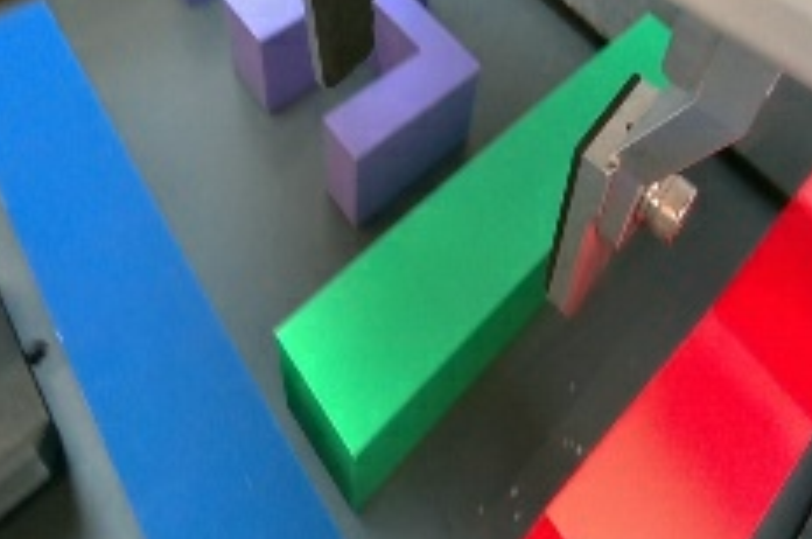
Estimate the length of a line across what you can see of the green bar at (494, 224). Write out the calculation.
Actual size ≈ 19.8 cm
Endpoints: (306, 433), (667, 33)
Apparent size = sqrt((667 - 306)^2 + (433 - 33)^2) = 539 px
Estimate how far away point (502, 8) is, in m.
0.299
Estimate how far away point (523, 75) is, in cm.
27.6
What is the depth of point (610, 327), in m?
0.214
